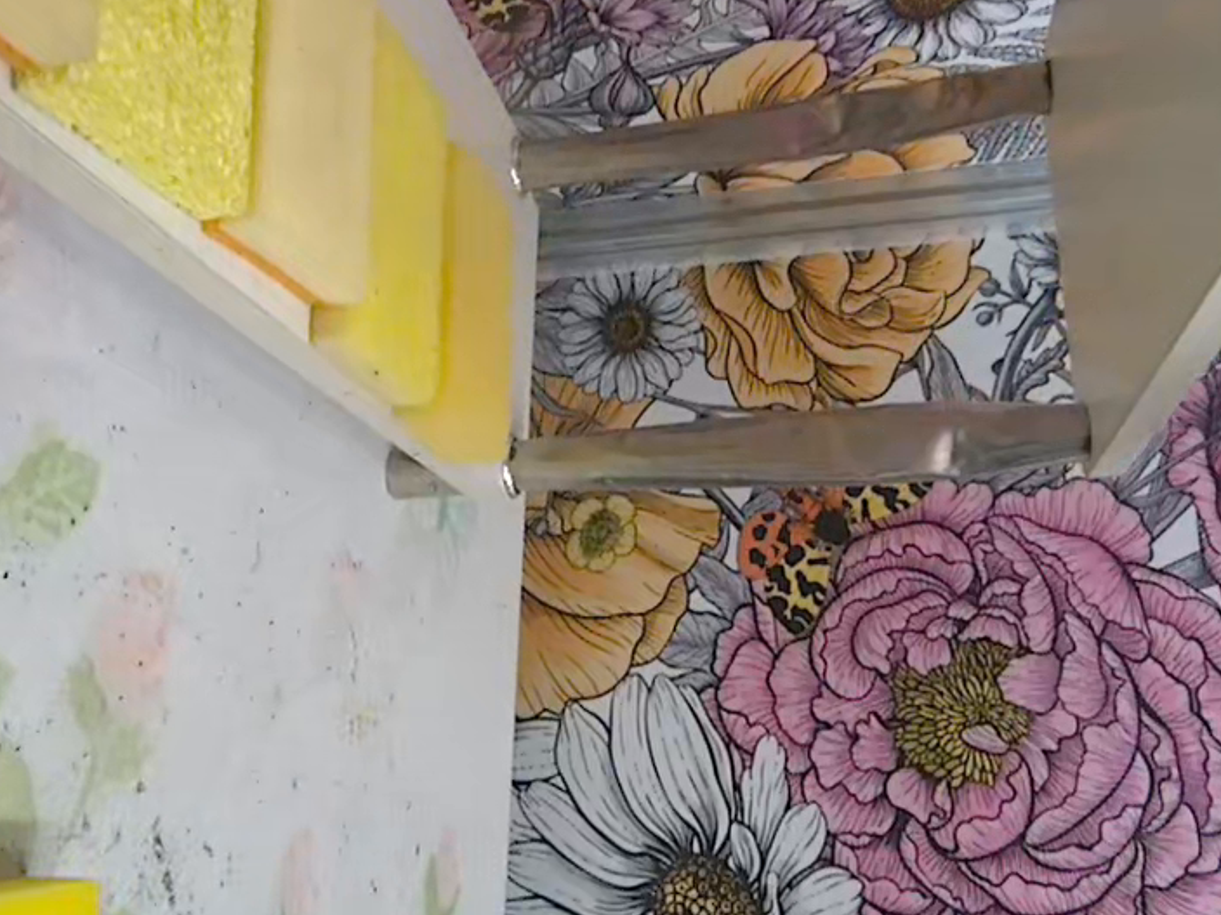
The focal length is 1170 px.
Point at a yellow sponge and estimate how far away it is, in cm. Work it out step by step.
Position in the image: (382, 332)
Edges: (376, 392), (387, 27)
Size in pixels = √((387 - 376)² + (392 - 27)²) = 365 px
Actual size ≈ 12.1 cm
Distance = focal length × actual size / size in pixels = 1170 × 12.1 / 365 = 38.8 cm
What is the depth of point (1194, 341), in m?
0.365
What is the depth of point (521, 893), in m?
0.857
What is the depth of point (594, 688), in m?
0.892
